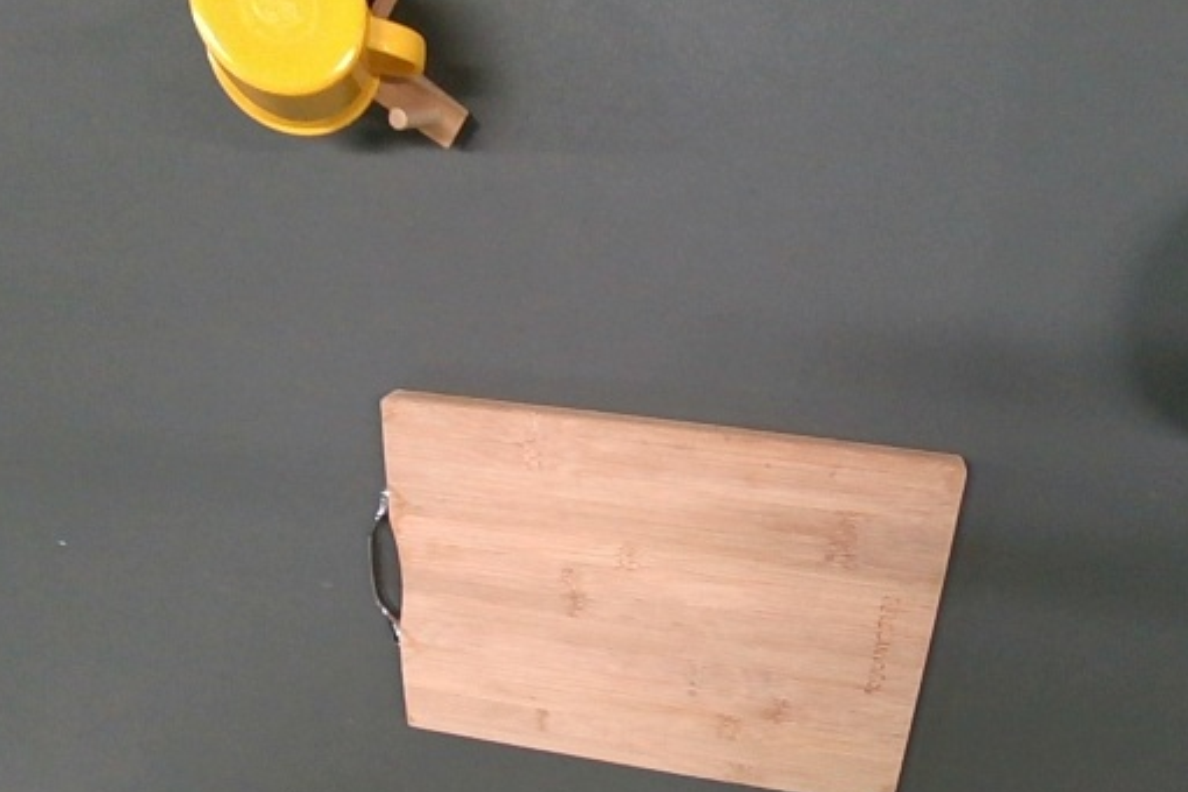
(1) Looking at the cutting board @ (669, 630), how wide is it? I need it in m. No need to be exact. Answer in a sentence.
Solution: That'd be about 0.33m.
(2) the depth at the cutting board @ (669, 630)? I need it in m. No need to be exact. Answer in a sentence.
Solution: That's 0.55m.
